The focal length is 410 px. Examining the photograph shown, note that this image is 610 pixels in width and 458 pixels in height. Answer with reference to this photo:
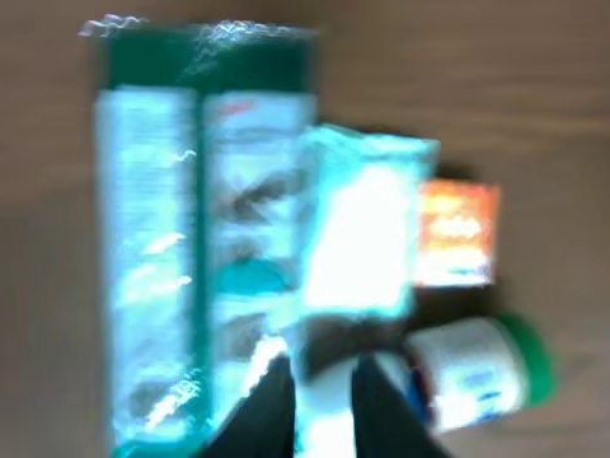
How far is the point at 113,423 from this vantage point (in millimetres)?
300

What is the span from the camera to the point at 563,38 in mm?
312

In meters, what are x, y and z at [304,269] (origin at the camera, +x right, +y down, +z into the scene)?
(0.000, 0.028, 0.289)

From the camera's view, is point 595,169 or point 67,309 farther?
point 595,169

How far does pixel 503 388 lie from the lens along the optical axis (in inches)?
10.21

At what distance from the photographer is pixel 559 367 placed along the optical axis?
33.8 centimetres

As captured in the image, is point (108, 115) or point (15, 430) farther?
point (15, 430)

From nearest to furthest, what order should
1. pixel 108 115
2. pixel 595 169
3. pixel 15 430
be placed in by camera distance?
pixel 108 115
pixel 15 430
pixel 595 169

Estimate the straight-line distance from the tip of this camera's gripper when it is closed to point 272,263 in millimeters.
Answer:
190

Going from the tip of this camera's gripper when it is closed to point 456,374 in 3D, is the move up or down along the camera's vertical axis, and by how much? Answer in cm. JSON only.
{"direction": "down", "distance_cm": 5.9}

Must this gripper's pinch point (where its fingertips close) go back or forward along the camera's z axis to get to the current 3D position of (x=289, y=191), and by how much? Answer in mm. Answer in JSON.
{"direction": "forward", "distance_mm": 186}

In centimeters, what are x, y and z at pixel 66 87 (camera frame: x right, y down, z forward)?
(-15.8, -9.4, 27.8)

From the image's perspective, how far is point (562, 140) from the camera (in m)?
0.32

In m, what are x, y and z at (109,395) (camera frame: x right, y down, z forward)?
(-0.140, 0.119, 0.300)

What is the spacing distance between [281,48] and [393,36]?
0.08 meters

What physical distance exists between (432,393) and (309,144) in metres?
0.18

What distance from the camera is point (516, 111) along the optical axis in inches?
12.32

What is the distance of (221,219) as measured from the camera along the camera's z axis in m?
0.28

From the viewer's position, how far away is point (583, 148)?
322 mm

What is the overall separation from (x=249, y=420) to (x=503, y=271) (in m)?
0.31

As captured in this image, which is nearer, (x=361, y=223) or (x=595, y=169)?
(x=361, y=223)

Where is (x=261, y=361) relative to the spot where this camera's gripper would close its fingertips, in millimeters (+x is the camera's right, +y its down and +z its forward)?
(-33, 59, 193)

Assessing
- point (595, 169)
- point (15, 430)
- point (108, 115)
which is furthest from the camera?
point (595, 169)

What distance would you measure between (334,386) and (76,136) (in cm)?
24.3

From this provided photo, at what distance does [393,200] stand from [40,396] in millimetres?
284

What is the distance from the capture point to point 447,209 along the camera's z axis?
0.28 meters

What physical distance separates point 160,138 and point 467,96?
0.736 ft
